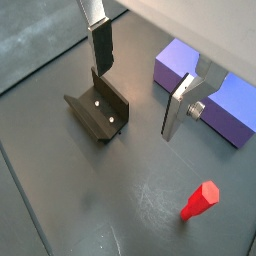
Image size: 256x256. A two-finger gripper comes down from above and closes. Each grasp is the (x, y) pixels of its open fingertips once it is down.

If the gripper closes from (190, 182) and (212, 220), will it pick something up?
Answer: Yes

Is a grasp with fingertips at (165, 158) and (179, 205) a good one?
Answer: No

